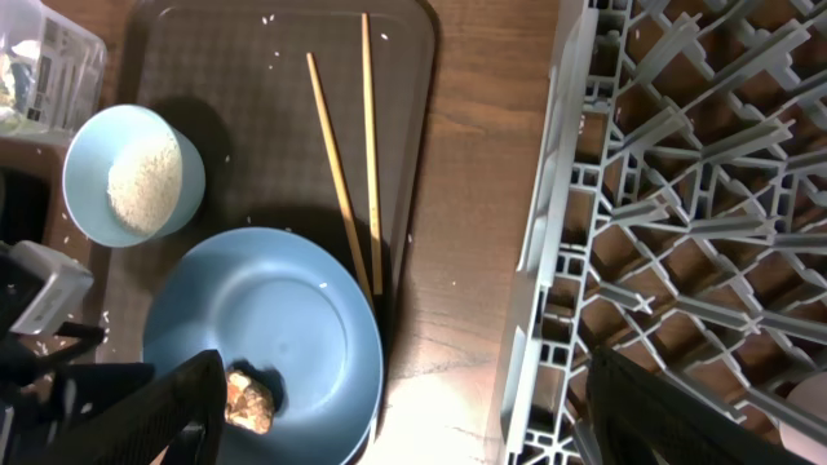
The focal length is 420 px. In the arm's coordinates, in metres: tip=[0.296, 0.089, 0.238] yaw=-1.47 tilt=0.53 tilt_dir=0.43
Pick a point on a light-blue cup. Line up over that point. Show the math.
Light-blue cup: at (124, 124)
Spot straight below the gripper: (468, 295)
Offset right in the image ≈ -0.299 m
Offset up in the image ≈ 0.146 m
Image right, in the arm's axes = (cos(yaw), sin(yaw)) = (cos(-1.47), sin(-1.47)) = (0.101, -0.995)
Image up, in the arm's axes = (-sin(yaw), cos(yaw)) = (0.995, 0.101)
Move = offset right × image right + offset up × image up = -0.299 × (0.101, -0.995) + 0.146 × (0.995, 0.101) = (0.115, 0.312) m
New position = tip + move = (0.296, 0.089) + (0.115, 0.312) = (0.411, 0.401) m
Distance to move = √(0.115² + 0.312²) = 0.333 m
Already lined up (within 0.02 m)? 0.333 ≥ 0.02, so no
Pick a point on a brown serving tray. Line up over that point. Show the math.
Brown serving tray: at (213, 70)
Spot straight below the gripper: (468, 295)
Offset right in the image ≈ -0.233 m
Offset up in the image ≈ 0.202 m
Image right, in the arm's axes = (cos(yaw), sin(yaw)) = (cos(-1.47), sin(-1.47)) = (0.101, -0.995)
Image up, in the arm's axes = (-sin(yaw), cos(yaw)) = (0.995, 0.101)
Move = offset right × image right + offset up × image up = -0.233 × (0.101, -0.995) + 0.202 × (0.995, 0.101) = (0.177, 0.252) m
New position = tip + move = (0.296, 0.089) + (0.177, 0.252) = (0.473, 0.341) m
Distance to move = √(0.177² + 0.252²) = 0.308 m
Already lined up (within 0.02 m)? 0.308 ≥ 0.02, so no
